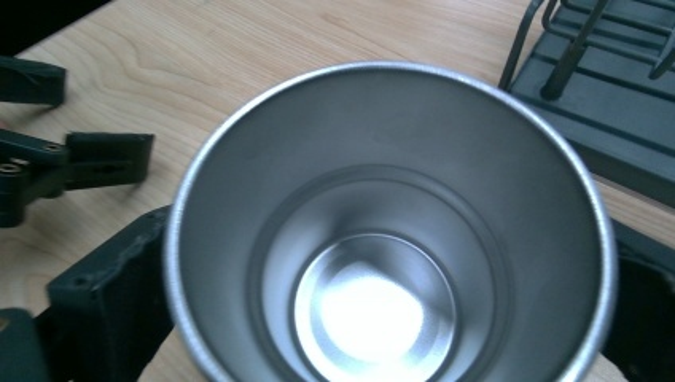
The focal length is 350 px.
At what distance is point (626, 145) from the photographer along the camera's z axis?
14.5cm

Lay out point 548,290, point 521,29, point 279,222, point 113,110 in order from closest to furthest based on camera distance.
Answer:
point 548,290
point 279,222
point 521,29
point 113,110

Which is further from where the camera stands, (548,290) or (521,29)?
(521,29)

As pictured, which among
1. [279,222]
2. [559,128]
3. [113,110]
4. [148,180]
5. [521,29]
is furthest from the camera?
[113,110]

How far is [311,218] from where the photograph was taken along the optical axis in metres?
0.100

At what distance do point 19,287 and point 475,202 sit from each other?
194mm

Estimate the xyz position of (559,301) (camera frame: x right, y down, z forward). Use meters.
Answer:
(0.039, 0.019, 0.059)

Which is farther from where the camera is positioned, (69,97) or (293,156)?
(69,97)

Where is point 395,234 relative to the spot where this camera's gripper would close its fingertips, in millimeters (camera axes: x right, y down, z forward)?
(10, 8, 1)

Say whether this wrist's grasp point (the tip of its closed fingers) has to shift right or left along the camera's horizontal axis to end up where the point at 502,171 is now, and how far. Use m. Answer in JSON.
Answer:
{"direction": "right", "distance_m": 0.025}

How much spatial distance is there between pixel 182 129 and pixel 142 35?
0.107 meters

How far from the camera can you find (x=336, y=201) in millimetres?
99

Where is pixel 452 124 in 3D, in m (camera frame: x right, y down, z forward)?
(0.027, -0.015, 0.081)

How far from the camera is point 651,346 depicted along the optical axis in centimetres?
5.8

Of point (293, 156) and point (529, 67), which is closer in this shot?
point (293, 156)

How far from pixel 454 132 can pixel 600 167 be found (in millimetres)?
117

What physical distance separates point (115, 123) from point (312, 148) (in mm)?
164

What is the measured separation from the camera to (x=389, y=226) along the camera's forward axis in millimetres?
110

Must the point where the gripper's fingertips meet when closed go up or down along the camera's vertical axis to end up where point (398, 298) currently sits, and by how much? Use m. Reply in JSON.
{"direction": "down", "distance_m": 0.029}

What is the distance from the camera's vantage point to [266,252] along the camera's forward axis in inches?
3.53

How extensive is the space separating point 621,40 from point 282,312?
0.621ft

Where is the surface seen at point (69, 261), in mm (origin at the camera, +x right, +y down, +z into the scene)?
(-124, 33, 158)

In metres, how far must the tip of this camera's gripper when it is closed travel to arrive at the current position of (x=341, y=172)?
0.024

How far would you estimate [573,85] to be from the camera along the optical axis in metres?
0.157

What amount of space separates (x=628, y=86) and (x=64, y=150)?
23.9 centimetres

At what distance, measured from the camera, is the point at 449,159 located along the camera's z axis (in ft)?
0.265

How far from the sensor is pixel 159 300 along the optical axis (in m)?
0.068
